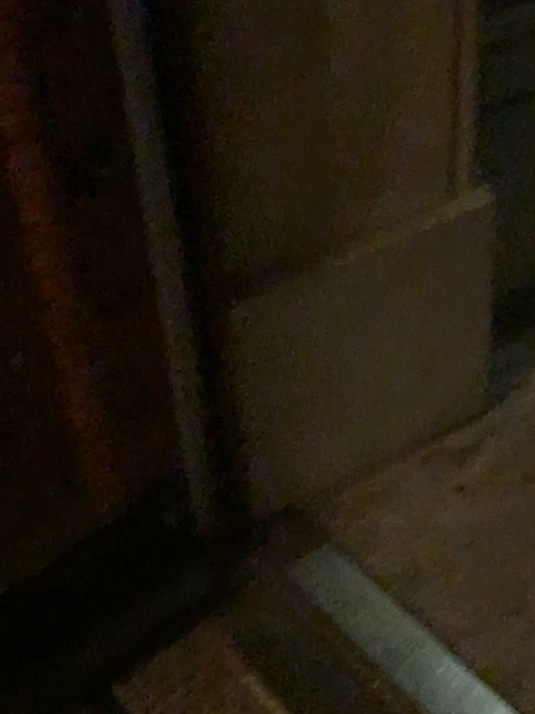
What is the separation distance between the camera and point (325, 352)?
1974 millimetres

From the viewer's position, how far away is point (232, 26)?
163 cm

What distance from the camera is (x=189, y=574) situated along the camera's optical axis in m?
1.93

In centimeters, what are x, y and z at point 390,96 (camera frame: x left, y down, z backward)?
(-20, -41, -186)

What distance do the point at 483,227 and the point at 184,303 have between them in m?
0.69

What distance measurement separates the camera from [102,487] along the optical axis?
1674mm

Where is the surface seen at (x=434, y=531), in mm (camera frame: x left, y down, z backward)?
(-298, 312, -2043)

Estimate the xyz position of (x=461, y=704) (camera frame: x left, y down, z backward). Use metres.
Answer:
(-0.29, 0.52, -1.70)

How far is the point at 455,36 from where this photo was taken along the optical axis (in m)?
1.90

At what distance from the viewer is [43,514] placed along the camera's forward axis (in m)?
1.61

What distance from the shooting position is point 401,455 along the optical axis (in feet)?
7.22

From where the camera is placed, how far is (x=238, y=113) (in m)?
1.70

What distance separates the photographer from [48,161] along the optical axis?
1412mm
